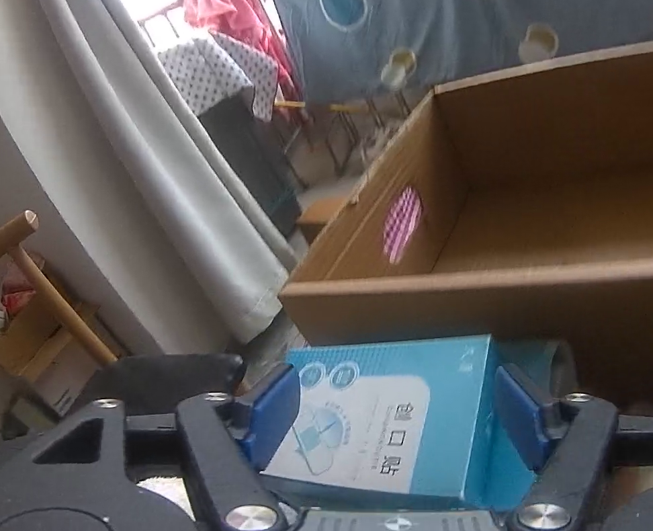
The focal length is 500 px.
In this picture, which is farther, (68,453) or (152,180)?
(152,180)

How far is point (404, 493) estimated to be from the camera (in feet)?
0.534

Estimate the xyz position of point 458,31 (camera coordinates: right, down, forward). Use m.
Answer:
(0.453, -0.840, 1.615)

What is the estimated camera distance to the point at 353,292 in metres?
0.246

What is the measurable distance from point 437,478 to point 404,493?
1.3 cm

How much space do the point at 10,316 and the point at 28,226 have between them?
2.221 ft

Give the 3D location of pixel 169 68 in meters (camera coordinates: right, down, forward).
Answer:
(-0.476, -0.569, 1.347)

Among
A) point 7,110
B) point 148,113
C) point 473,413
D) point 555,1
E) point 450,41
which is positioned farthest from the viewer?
point 450,41

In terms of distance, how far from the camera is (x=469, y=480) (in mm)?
154

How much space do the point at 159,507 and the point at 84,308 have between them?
4.466 ft

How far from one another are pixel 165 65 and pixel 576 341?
1425 mm

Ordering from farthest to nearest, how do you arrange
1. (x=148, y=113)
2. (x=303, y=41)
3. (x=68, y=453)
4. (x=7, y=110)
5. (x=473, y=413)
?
(x=303, y=41)
(x=148, y=113)
(x=7, y=110)
(x=473, y=413)
(x=68, y=453)

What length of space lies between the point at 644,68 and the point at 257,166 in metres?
1.397

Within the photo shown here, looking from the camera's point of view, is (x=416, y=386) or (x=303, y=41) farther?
(x=303, y=41)

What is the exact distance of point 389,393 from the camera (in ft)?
0.646

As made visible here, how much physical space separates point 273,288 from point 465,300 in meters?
1.118

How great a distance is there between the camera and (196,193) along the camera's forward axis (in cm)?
119.9

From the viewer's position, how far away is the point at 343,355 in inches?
8.87

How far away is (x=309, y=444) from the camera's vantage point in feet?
0.661

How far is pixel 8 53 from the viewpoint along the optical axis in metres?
0.902

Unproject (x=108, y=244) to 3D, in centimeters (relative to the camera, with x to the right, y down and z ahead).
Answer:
(-52.7, -4.6, 112.7)

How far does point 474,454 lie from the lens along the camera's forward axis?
0.161 m

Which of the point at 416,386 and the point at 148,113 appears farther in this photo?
the point at 148,113
